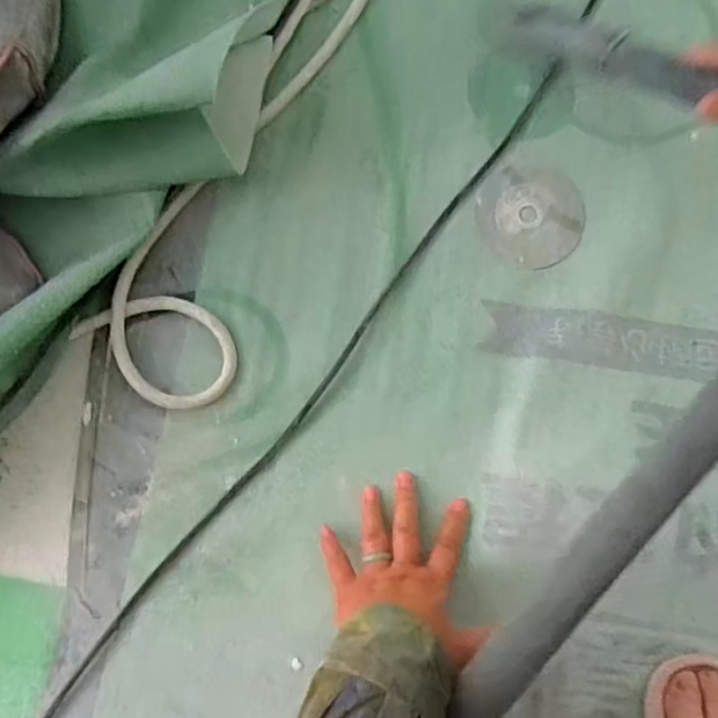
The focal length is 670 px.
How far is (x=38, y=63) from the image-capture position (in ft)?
1.631

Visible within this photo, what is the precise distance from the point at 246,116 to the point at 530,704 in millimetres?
562

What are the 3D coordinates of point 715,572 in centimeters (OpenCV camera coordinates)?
(29.7, 17.8, 55.7)

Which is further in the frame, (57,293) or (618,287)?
(618,287)

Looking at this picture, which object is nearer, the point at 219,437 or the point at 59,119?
the point at 59,119

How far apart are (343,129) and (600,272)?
274mm

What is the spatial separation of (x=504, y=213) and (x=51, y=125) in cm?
38.7

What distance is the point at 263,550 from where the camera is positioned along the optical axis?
57.7cm

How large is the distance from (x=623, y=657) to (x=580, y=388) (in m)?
0.225

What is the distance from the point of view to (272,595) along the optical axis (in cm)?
57.2

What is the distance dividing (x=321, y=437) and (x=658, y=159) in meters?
0.407

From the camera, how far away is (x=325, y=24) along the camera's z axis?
2.117ft

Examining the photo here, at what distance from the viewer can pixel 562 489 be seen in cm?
56.8

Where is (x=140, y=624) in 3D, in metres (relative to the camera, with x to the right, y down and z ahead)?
(-0.184, 0.224, 0.563)

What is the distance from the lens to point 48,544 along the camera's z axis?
583 millimetres

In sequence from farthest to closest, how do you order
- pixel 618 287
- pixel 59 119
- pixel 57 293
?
pixel 618 287 > pixel 57 293 > pixel 59 119

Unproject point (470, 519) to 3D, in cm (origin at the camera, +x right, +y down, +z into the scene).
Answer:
(9.6, 13.8, 57.3)

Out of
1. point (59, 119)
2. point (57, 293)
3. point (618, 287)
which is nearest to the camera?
point (59, 119)

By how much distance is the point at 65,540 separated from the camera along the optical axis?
22.93 inches

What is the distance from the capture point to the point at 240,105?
0.588m

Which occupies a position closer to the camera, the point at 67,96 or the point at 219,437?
the point at 67,96

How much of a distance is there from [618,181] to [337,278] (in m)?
0.278

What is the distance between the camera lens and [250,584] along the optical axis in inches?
22.53
